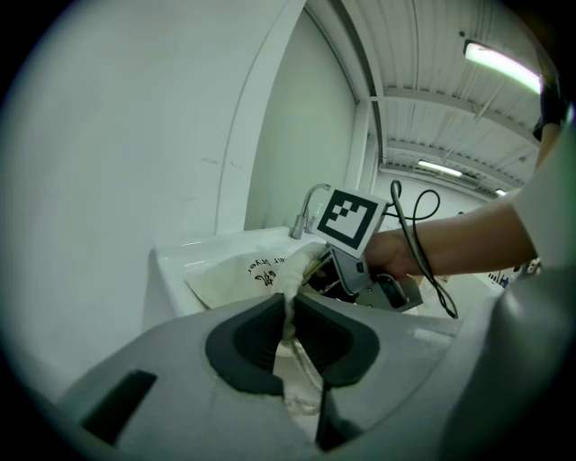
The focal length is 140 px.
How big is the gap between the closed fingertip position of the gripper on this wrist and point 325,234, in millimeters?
68

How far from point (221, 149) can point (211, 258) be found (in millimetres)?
272

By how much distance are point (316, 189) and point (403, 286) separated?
1.598 ft

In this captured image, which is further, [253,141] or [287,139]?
[287,139]

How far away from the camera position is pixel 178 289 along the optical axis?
0.173 metres

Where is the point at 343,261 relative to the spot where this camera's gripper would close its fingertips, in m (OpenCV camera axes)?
(0.050, -0.019, 0.026)

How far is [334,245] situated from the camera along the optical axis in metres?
0.139

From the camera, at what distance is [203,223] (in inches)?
12.35

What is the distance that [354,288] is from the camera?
0.434ft

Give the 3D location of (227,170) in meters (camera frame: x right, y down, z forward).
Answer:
(-0.159, -0.151, 0.318)

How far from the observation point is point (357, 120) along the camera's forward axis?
4.992 ft

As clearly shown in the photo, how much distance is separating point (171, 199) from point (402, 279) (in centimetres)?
41.6

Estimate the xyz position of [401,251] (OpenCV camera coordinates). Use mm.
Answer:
(123, 25, 122)

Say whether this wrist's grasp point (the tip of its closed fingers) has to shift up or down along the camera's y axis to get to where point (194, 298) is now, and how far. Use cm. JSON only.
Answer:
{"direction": "down", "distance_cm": 5.5}

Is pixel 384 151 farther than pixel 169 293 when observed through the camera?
Yes

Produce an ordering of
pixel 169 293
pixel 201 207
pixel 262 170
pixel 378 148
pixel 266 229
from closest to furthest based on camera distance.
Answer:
1. pixel 169 293
2. pixel 201 207
3. pixel 266 229
4. pixel 262 170
5. pixel 378 148

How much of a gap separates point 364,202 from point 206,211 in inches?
13.32

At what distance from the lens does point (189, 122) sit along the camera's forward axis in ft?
0.679

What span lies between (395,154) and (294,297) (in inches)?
192.57

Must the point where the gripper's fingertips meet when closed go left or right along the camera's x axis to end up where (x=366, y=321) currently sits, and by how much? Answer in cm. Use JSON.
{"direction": "right", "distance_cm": 3.4}

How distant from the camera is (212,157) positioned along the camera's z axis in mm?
279

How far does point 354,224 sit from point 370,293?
0.087 meters

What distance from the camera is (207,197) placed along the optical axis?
302 mm

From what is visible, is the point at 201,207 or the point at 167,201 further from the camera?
the point at 201,207

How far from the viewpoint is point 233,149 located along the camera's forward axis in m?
0.310

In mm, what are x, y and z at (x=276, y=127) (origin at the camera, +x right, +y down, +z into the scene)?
(-58, -496, 571)

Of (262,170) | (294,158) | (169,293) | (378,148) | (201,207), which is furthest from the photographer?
(378,148)
